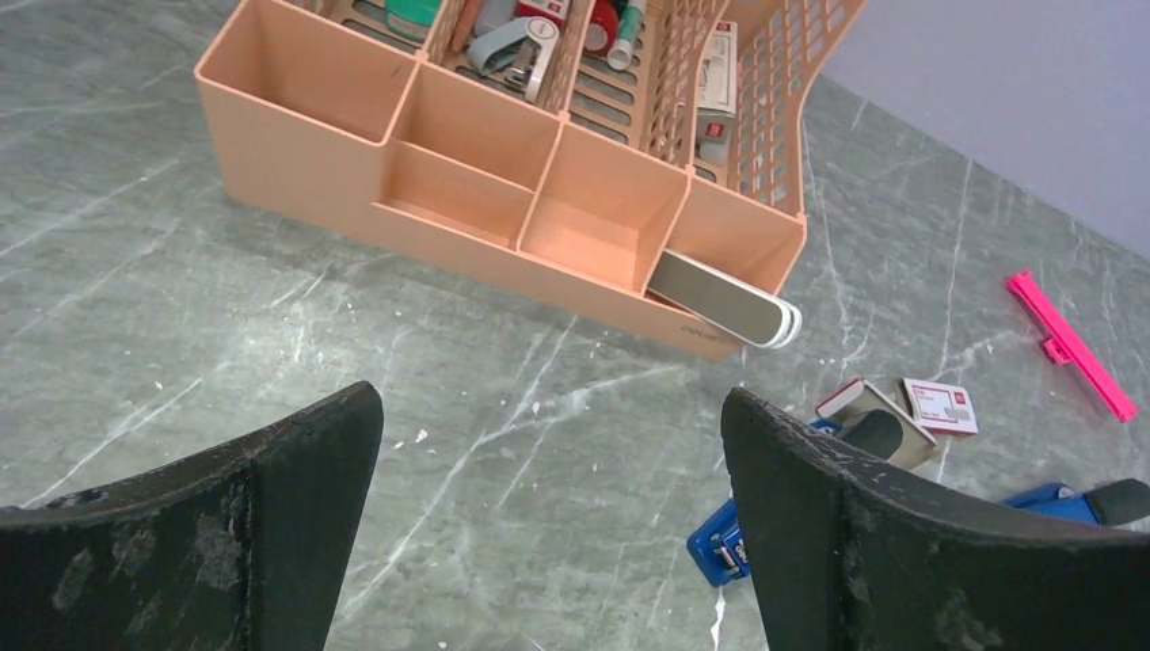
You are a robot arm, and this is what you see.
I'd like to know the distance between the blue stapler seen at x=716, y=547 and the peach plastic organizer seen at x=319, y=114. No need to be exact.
33 cm
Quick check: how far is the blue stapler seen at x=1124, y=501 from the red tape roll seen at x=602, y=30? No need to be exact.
52 cm
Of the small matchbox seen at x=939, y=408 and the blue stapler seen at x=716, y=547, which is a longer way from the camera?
the small matchbox
